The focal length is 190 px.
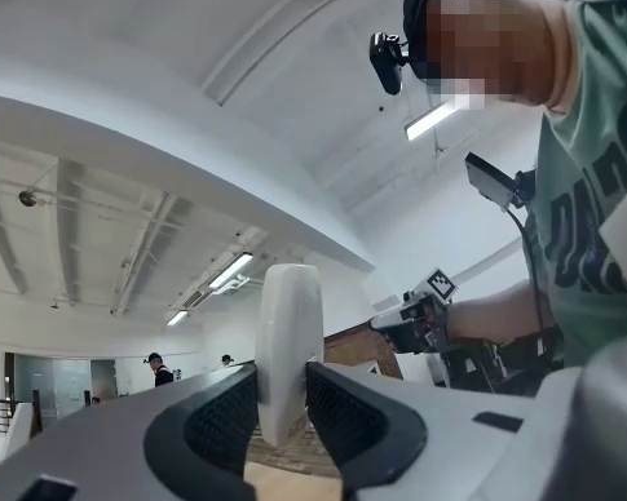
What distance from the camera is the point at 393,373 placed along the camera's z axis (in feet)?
9.37

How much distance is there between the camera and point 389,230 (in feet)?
10.54

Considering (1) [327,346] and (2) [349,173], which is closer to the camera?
(2) [349,173]

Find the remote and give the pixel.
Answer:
(290, 346)

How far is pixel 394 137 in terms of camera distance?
2.43m

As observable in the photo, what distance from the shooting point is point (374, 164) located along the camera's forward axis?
279.8cm

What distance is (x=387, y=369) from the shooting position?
2.93 metres

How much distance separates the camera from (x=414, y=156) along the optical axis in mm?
2742

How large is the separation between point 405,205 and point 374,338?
227.2cm

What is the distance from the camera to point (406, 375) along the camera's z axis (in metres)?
2.56

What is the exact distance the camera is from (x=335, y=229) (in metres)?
2.13

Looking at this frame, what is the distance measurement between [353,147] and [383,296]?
2.14 meters

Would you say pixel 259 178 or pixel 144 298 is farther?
pixel 144 298

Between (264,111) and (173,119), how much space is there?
124.2 cm

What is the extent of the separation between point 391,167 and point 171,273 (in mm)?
4517

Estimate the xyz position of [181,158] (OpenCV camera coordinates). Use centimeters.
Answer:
(-54.3, -41.3, 67.9)

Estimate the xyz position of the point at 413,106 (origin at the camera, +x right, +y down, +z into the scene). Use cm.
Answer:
(130.5, -180.1, 212.5)

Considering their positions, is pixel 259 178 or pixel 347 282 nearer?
pixel 259 178
